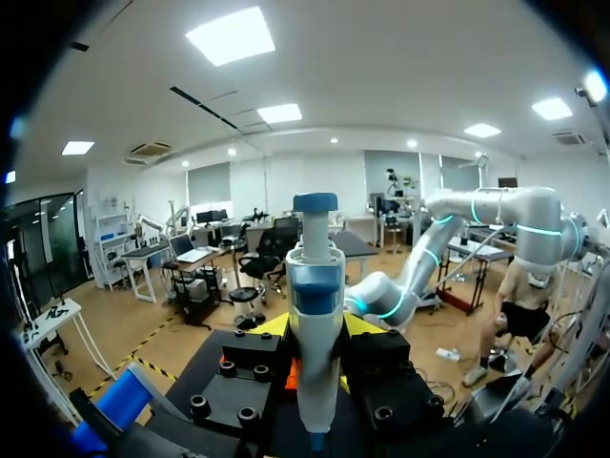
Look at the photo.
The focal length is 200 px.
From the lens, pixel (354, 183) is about 5.0 m away.
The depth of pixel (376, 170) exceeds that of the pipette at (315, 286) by 4.9 m.
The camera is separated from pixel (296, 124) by 3.2 m.
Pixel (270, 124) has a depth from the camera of 3.1 m.
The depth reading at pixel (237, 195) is 5.3 m.
